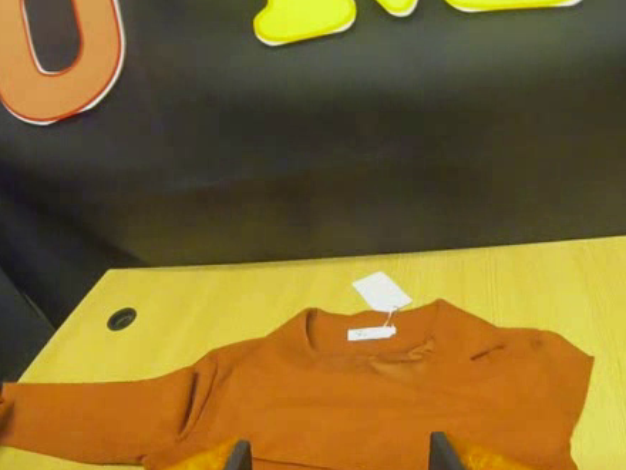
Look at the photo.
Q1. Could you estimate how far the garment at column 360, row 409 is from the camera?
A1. About 16.1 in

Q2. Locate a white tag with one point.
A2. column 380, row 292

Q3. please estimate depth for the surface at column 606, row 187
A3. About 20.0 in

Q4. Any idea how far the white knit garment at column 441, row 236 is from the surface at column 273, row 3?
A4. No white knit garment in this image

